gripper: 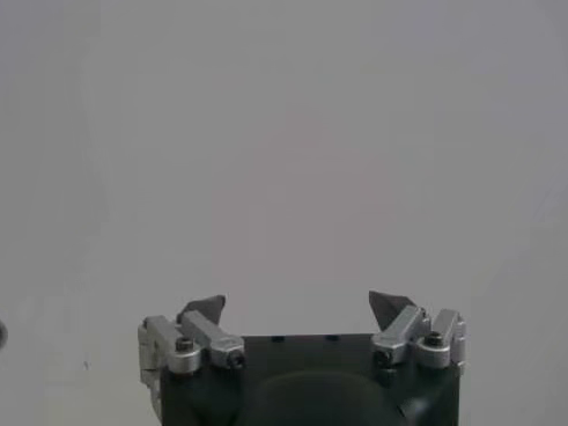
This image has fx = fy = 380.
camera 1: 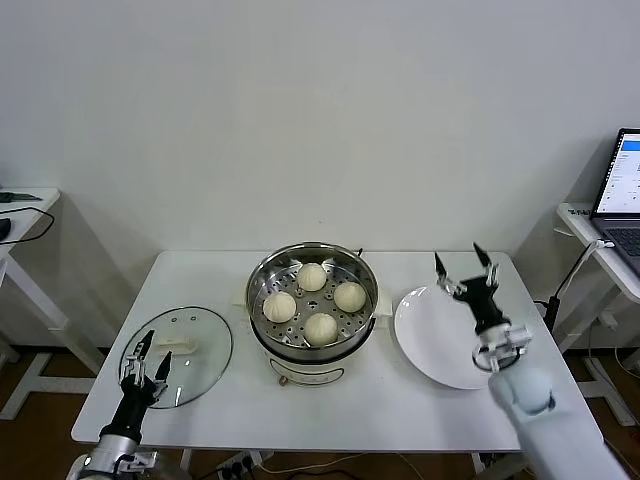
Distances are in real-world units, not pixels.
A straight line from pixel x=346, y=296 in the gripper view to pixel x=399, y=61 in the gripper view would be 335 mm long.
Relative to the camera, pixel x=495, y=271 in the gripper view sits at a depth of 486 mm.
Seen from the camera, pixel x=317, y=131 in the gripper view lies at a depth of 532 mm.
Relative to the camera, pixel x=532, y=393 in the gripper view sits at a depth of 461 mm.
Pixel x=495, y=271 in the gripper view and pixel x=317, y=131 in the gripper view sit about 297 mm from each other.
